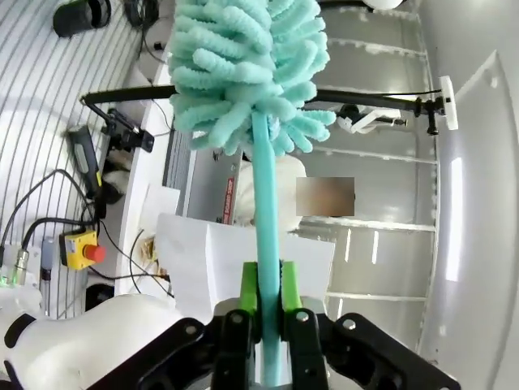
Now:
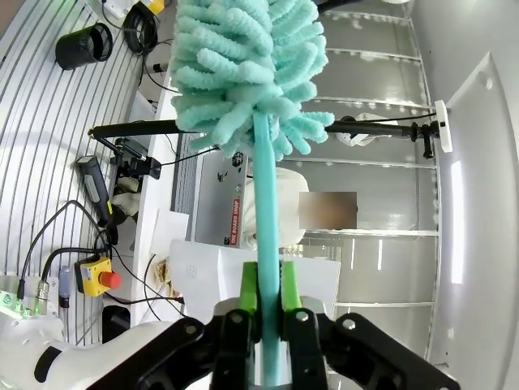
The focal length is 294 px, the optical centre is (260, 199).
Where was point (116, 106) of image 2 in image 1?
[112, 78]
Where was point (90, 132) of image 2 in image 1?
[82, 98]
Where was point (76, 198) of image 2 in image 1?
[65, 168]
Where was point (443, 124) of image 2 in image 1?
[448, 100]
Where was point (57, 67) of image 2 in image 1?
[53, 35]
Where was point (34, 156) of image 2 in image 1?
[23, 122]
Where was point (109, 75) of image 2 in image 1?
[107, 46]
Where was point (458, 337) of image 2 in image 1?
[450, 335]
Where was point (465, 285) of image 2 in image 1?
[460, 283]
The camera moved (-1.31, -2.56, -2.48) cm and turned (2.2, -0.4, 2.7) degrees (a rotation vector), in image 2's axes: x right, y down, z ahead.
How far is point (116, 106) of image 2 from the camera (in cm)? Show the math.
In image 1: (112, 78)
Lens distortion: too large to triangulate
Depth by eye ≈ 68.8 cm
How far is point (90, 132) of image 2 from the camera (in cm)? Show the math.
In image 1: (82, 98)
Lens distortion: too large to triangulate
Depth by eye ≈ 48.7 cm
